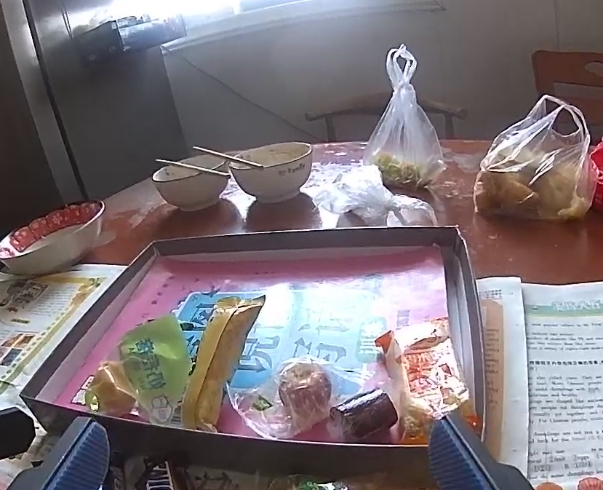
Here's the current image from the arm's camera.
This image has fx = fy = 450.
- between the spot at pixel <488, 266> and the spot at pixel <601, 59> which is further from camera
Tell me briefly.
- The spot at pixel <601, 59> is more distant.
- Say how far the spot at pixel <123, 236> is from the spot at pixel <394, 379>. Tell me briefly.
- Straight line: 470 millimetres.
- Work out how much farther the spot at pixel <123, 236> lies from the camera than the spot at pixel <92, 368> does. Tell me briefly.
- 269 millimetres more distance.
